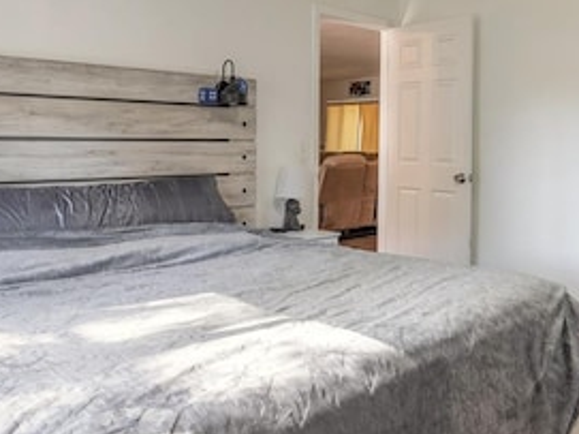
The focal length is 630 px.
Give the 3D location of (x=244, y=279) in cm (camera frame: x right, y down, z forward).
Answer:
(-15, 21, 233)

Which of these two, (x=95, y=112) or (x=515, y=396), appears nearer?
(x=515, y=396)

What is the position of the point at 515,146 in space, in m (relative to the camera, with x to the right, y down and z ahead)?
(1.58, -0.49, 4.18)

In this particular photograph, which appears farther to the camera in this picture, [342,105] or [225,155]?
[342,105]

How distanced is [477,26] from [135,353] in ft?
12.1

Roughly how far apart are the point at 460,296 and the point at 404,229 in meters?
2.84

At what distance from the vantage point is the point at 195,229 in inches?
118

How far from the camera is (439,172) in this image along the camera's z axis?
4.51m

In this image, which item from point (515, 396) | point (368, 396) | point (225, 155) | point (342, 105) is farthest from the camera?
point (342, 105)

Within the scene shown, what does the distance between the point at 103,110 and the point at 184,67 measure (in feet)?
1.89

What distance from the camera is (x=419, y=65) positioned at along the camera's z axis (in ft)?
15.1

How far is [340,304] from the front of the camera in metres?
1.96

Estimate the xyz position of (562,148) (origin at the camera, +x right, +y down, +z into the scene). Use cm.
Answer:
(180, -45, 392)

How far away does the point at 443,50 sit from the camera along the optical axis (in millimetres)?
4411

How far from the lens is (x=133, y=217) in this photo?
3.03 metres

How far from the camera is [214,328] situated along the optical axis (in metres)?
1.71

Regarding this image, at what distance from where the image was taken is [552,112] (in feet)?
13.0

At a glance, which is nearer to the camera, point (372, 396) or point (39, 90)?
point (372, 396)

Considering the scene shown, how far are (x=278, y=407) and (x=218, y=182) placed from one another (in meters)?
2.56

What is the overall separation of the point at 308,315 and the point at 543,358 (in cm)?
82

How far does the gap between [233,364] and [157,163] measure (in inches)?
88.1

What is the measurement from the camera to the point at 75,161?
3207 mm

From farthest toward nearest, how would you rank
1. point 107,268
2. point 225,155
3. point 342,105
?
point 342,105
point 225,155
point 107,268
